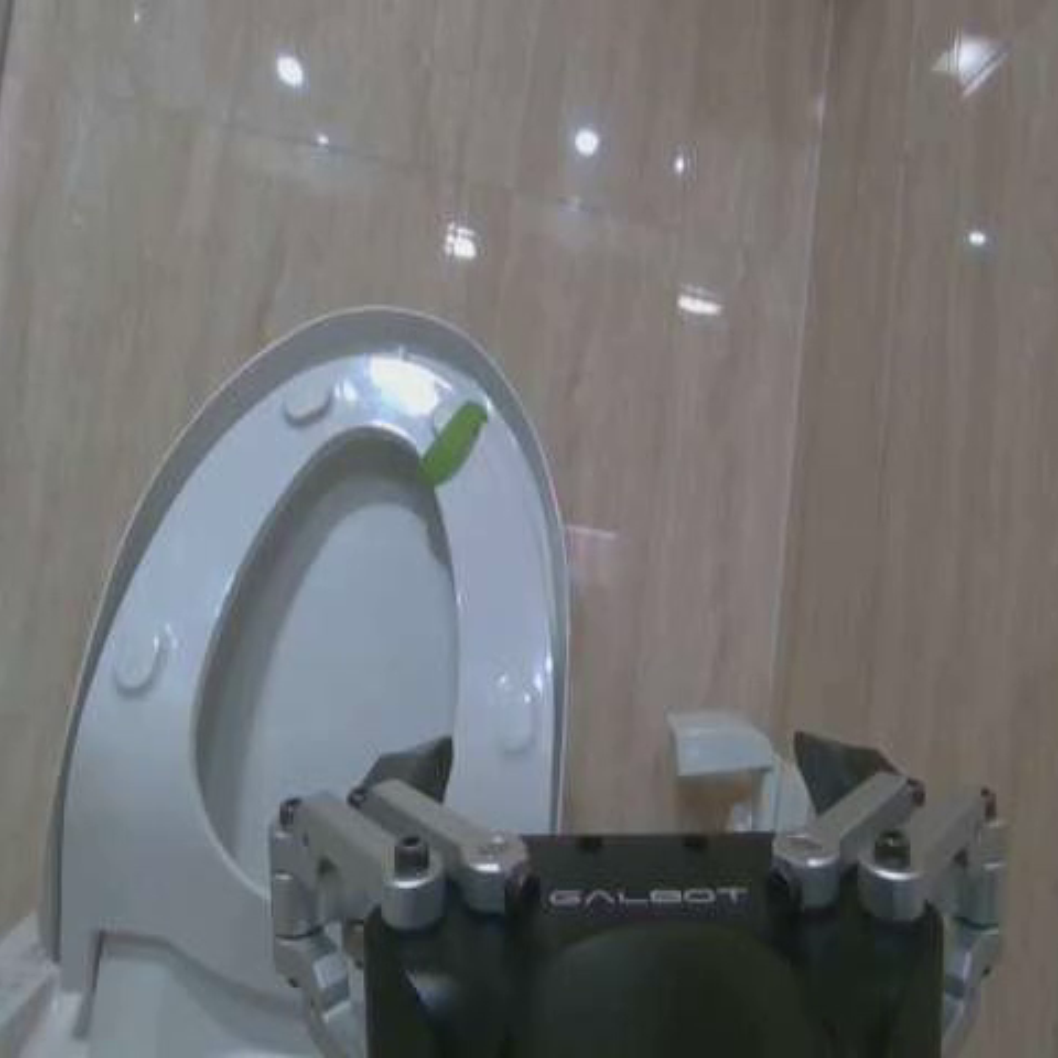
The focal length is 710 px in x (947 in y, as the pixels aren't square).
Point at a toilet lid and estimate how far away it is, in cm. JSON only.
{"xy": [336, 594], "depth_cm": 64.7}
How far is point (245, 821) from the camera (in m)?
0.579
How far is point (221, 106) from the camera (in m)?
0.921
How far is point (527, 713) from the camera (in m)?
0.533
